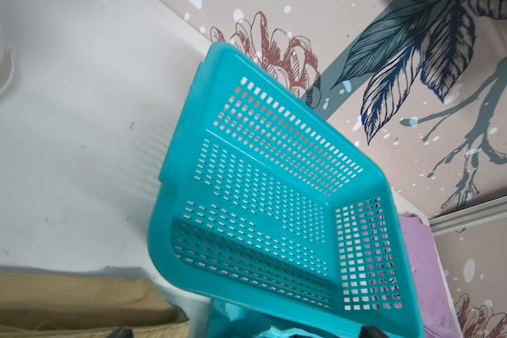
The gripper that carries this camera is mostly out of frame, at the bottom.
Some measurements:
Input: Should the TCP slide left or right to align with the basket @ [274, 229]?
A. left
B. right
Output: B.
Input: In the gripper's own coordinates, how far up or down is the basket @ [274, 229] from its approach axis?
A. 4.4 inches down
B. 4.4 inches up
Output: A.
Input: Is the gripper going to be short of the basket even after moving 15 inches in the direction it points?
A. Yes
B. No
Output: B.
